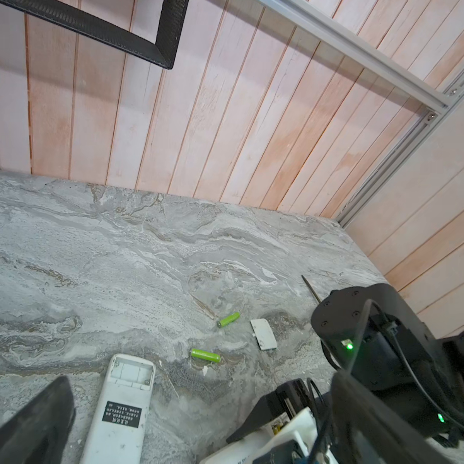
In image terms, to be aligned with the gripper, the long white remote control must travel to the right.
The long white remote control is placed, relative to the lime green battery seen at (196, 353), to the left in this shot.
The answer for where the long white remote control is vertically in the image relative to the lime green battery is down.
